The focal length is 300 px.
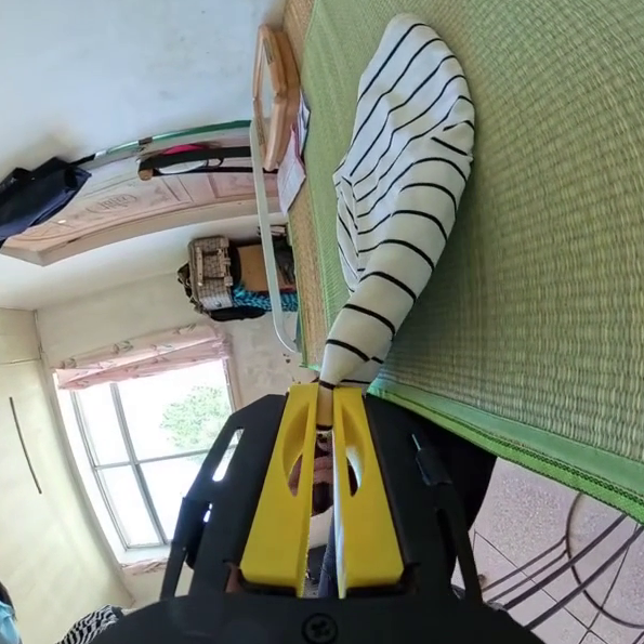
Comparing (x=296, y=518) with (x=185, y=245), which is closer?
(x=296, y=518)

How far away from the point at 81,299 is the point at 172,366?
1218 millimetres

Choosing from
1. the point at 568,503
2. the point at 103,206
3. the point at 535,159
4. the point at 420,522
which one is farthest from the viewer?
the point at 103,206

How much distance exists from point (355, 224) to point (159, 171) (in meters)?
1.183

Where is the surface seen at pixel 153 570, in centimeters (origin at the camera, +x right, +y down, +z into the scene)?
(-216.3, 291.6, 256.9)

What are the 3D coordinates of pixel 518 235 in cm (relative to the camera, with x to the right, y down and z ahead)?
(13.0, -6.4, 18.1)

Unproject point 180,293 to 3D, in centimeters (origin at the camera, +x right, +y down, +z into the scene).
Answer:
(-133.2, -31.0, 275.9)

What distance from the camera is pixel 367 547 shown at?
5.5cm

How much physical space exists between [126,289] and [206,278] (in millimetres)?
1124

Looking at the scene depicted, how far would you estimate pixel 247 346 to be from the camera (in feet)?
9.560

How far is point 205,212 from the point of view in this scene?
1.966 metres

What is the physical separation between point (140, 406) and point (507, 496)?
325.9 cm

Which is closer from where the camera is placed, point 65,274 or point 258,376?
point 65,274

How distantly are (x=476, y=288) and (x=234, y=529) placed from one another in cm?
23.1

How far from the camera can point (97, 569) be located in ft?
7.175

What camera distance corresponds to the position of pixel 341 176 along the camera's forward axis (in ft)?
1.458

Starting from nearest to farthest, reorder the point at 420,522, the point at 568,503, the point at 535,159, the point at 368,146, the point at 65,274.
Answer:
the point at 420,522 → the point at 535,159 → the point at 368,146 → the point at 568,503 → the point at 65,274

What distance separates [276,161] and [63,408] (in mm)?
3412

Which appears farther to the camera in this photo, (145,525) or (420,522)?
(145,525)

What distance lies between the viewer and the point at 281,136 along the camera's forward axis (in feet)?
2.573

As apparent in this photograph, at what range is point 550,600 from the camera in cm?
51.6

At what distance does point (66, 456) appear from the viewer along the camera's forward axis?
8.199 ft

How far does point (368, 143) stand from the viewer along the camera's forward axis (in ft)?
1.152
